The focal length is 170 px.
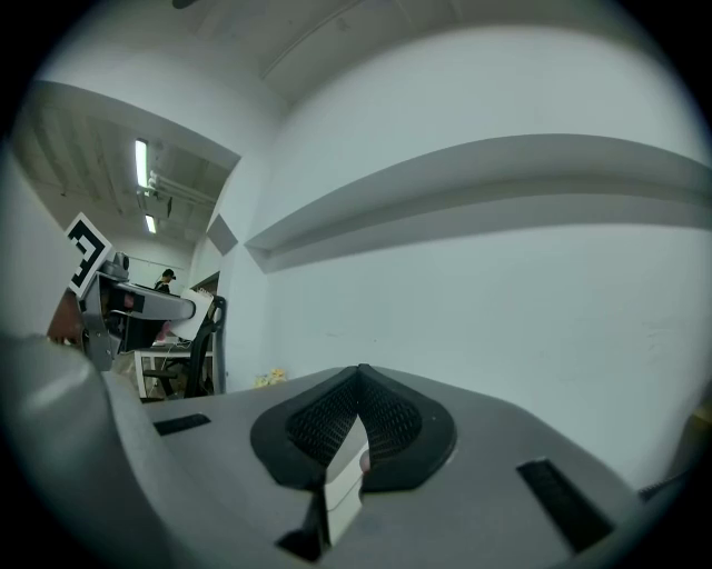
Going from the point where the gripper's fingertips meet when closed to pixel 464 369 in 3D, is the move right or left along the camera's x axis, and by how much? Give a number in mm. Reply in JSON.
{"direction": "right", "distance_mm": 265}

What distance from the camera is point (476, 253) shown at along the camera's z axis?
0.370m

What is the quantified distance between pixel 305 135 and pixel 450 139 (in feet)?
2.579

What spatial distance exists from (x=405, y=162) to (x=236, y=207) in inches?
37.51

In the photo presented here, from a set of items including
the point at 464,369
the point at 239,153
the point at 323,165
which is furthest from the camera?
the point at 239,153

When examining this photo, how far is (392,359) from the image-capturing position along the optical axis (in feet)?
1.467

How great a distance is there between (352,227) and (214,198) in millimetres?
3184

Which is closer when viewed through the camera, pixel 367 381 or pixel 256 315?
pixel 367 381

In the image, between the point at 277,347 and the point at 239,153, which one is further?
the point at 239,153

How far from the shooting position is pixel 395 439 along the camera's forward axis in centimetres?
6.6

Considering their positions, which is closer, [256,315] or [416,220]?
[416,220]

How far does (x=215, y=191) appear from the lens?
2221 millimetres

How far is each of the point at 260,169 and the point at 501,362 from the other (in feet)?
4.965

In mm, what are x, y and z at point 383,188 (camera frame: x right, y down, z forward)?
(74, -278, 444)

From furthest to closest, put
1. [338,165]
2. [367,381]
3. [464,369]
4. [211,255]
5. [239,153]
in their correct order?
[211,255]
[239,153]
[338,165]
[464,369]
[367,381]

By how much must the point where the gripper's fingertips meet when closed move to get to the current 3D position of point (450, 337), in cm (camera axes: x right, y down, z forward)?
(23.5, 7.8, 26.9)

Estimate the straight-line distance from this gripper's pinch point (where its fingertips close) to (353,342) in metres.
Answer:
0.442

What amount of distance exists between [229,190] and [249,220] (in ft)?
0.733

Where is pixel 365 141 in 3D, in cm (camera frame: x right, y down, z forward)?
(2.4, -43.7, 42.2)

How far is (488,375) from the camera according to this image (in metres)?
0.307

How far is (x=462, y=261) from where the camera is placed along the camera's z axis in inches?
15.29

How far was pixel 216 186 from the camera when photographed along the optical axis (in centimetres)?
214.0

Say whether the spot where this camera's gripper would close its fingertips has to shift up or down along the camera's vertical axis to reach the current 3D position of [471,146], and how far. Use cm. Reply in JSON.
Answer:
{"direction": "up", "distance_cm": 35.7}

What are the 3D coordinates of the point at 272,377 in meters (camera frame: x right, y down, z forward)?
(-0.345, 0.375, 0.584)

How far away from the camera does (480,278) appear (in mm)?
358

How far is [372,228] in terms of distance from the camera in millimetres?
561

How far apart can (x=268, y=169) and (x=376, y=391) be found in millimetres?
1275
